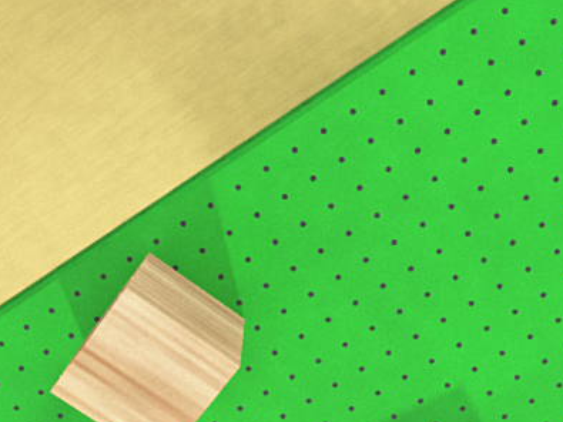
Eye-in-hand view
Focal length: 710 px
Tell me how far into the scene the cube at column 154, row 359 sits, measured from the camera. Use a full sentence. The distance between the lens and the cube at column 154, row 359 is 21.6 cm.
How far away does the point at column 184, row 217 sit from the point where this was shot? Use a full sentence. From where the picture was taken, the point at column 184, row 217 is about 25.0 cm away.
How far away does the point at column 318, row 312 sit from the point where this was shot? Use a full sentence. The picture puts the point at column 318, row 312 at a depth of 25.8 cm.
